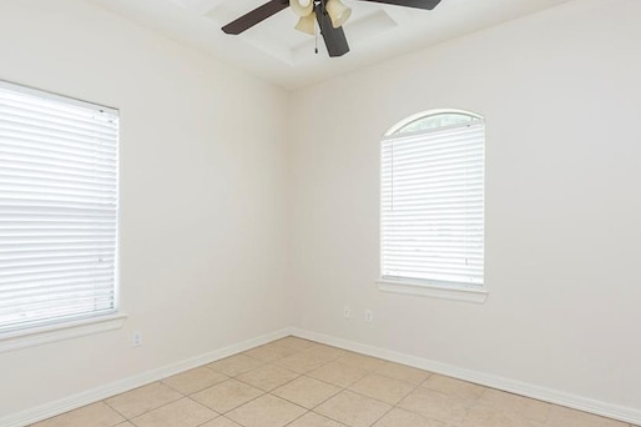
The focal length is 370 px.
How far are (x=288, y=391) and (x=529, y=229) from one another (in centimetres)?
227

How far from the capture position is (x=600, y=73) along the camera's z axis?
2.64 metres

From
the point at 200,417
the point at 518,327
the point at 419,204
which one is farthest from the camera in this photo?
the point at 419,204

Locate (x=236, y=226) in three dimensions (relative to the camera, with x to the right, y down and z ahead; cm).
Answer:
(-89, 14, 386)

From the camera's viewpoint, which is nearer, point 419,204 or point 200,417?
point 200,417

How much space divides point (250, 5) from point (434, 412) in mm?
3417

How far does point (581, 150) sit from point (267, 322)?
3.34 metres

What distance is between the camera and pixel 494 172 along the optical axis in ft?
9.95

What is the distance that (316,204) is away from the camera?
4232mm

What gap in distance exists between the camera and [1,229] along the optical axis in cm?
233

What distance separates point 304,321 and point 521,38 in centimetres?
342

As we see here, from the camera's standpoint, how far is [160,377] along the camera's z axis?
308cm

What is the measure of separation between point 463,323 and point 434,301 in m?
0.30

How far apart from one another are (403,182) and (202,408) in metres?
2.58

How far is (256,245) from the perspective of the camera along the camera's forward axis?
13.4 ft

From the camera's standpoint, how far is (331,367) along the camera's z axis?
3.35 metres

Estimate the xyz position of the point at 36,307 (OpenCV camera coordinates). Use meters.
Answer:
(-1.95, 0.65, 2.47)

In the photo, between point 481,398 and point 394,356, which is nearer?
point 481,398

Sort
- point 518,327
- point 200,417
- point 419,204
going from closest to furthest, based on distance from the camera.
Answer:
point 200,417
point 518,327
point 419,204

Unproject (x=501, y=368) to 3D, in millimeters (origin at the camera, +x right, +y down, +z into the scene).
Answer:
(1461, 1256, 2930)

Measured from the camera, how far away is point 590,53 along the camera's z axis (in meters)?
2.68

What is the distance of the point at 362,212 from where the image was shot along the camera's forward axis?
3.85 meters
